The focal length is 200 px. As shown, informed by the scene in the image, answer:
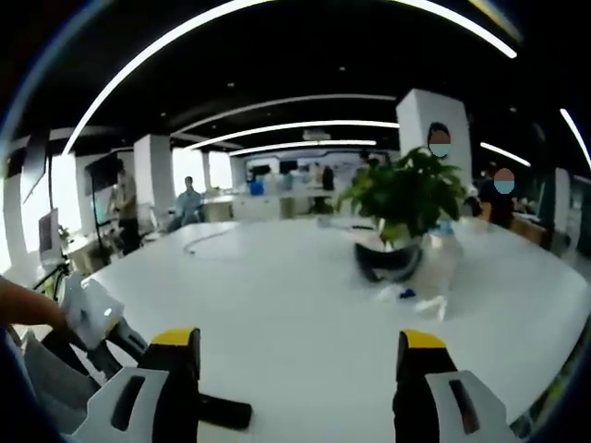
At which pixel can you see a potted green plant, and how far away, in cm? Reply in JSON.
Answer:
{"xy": [405, 199], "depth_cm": 40.1}

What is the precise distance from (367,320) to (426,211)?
0.274m

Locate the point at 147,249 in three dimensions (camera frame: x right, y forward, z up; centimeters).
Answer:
(-80.1, 81.6, -6.5)

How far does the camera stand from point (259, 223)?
44.69 inches

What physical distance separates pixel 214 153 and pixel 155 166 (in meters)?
2.125

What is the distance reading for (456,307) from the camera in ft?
0.958

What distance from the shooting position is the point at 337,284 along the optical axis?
458mm

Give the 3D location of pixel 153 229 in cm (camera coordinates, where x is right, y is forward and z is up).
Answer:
(-274.5, 299.8, 15.7)

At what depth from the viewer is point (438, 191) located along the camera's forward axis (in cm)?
35.0

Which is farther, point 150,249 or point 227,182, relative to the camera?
point 227,182

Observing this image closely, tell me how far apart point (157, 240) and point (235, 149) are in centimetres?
542.2

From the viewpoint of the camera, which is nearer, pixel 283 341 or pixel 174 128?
pixel 283 341

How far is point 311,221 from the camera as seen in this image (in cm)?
110.2

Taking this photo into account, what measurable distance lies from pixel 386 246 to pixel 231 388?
0.490 metres

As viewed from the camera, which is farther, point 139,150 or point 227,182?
point 227,182

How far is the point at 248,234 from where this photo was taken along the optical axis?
93.4 cm

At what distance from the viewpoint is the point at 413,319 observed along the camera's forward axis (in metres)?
0.299

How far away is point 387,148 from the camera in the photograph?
502.6 cm
